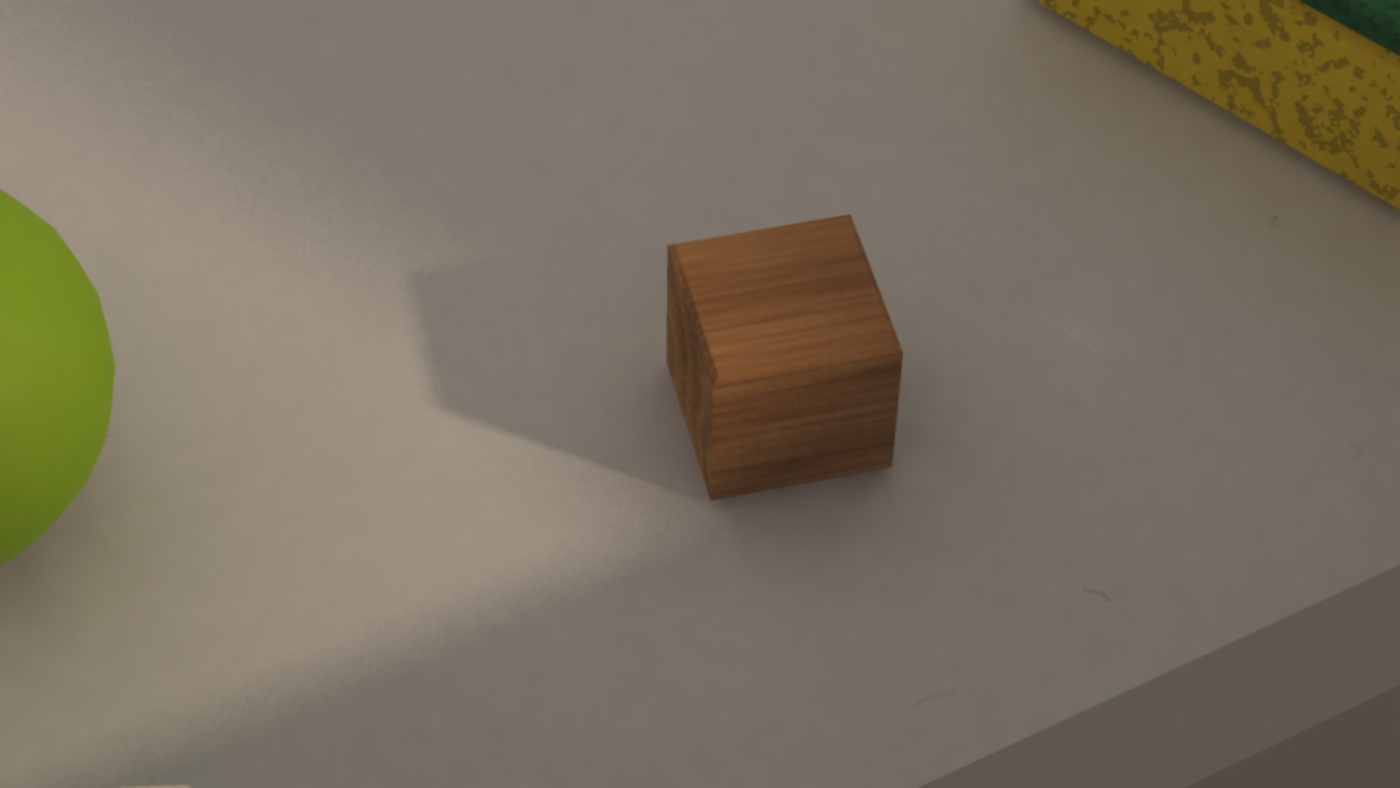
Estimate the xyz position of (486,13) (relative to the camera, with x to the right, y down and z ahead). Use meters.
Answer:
(-0.036, -0.064, 0.533)

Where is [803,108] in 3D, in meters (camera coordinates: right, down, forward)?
(0.017, -0.047, 0.520)

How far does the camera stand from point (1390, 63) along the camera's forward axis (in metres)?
0.487

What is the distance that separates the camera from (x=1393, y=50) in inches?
19.09

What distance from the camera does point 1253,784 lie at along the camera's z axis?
1.165 ft

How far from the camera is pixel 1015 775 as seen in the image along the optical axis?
347 mm

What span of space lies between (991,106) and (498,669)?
136 millimetres

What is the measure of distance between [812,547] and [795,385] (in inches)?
1.03

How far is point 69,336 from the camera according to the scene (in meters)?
0.431

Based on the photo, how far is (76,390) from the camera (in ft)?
1.417

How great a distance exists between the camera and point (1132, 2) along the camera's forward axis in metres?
0.518

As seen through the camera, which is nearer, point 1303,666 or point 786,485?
point 1303,666

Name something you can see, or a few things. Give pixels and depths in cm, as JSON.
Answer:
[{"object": "block", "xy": [782, 356], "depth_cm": 44.9}]

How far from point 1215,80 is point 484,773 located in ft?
0.565

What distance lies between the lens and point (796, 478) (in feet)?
1.531

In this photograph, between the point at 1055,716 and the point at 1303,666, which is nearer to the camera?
the point at 1303,666

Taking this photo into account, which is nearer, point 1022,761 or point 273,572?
point 1022,761

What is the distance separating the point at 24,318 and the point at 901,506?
0.129m
